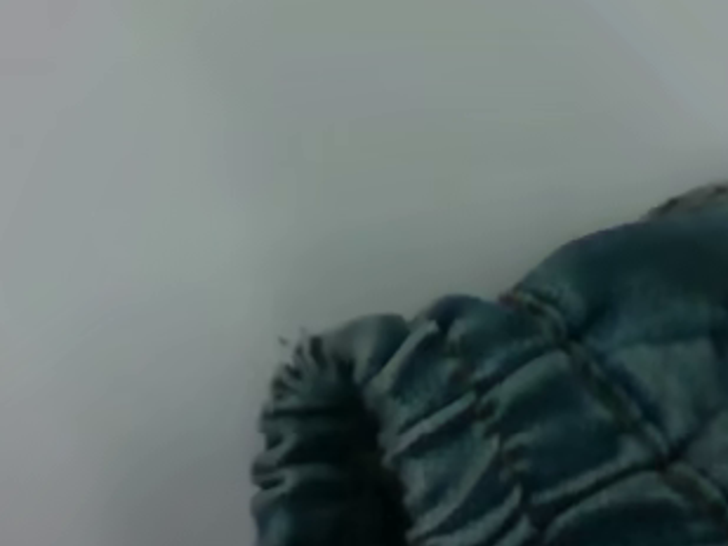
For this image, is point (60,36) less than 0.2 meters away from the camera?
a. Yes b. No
b. No

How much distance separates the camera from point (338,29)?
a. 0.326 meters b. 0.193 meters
a. 0.326 meters

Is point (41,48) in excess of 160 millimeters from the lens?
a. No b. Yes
b. Yes

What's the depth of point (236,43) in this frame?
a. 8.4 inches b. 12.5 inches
b. 12.5 inches

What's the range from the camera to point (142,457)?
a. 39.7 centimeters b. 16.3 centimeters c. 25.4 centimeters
c. 25.4 centimeters

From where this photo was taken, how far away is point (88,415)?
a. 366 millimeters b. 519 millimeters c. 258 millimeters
c. 258 millimeters

